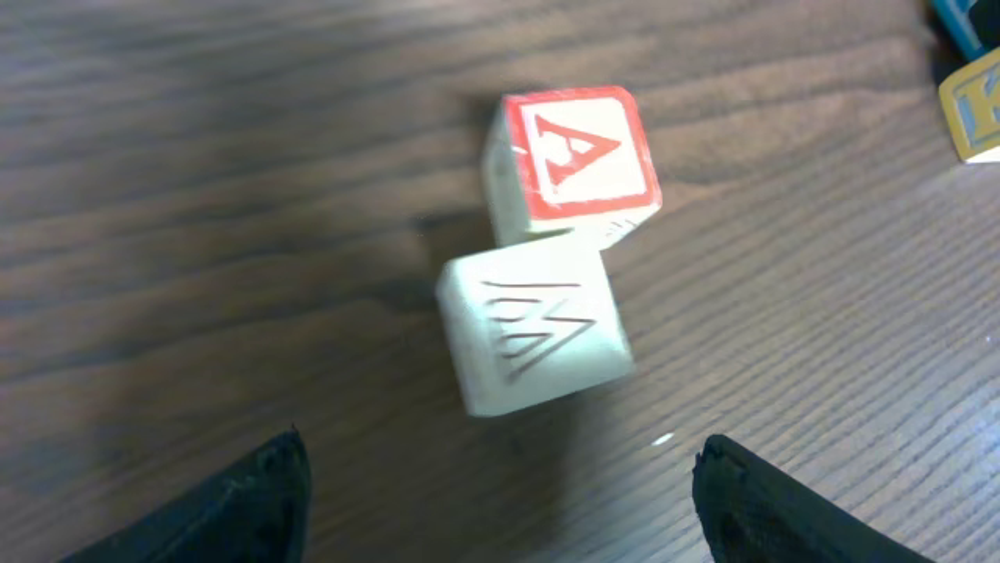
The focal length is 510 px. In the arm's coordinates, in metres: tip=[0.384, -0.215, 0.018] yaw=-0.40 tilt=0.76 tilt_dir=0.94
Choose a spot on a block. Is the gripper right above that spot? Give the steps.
Block: at (533, 326)
Going straight down, the gripper lands at: (476, 454)
Offset right in the image ≈ 0.005 m
Offset up in the image ≈ 0.025 m
Image right, in the arm's axes = (cos(yaw), sin(yaw)) = (cos(-0.40), sin(-0.40)) = (0.921, -0.389)
Image up, in the arm's axes = (-sin(yaw), cos(yaw)) = (0.389, 0.921)
Move = offset right × image right + offset up × image up = 0.005 × (0.921, -0.389) + 0.025 × (0.389, 0.921) = (0.014, 0.021) m
Target = tip + move = (0.384, -0.215) + (0.014, 0.021) = (0.398, -0.194) m
Length of the move = √(0.014² + 0.021²) = 0.025 m
Lined up (within 0.02 m)? 0.025 ≥ 0.02, so no
